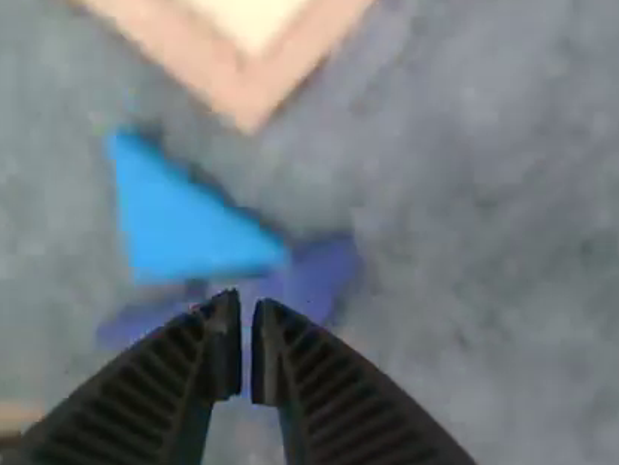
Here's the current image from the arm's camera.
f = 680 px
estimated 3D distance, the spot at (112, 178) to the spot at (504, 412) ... 4.5 inches.
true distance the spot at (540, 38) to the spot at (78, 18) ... 3.7 inches.
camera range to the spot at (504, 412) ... 7.1 inches.
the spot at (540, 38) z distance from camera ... 5.5 inches.
